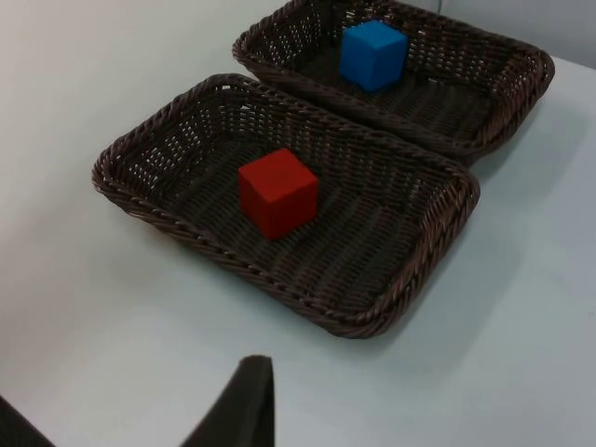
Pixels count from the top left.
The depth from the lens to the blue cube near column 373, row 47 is 22.8in.
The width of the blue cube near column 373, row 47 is 2.7in.
